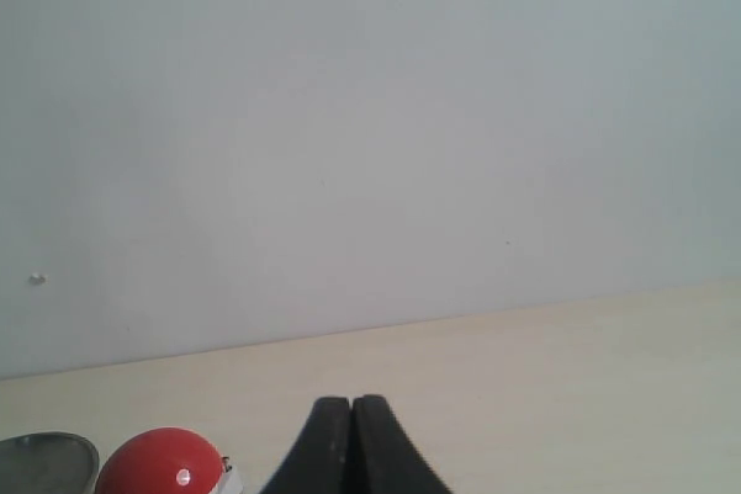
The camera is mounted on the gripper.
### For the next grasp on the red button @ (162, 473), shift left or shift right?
left

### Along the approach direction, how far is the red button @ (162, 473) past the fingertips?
238 mm

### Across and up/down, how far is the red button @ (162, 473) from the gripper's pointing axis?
121 mm to the left, 196 mm down

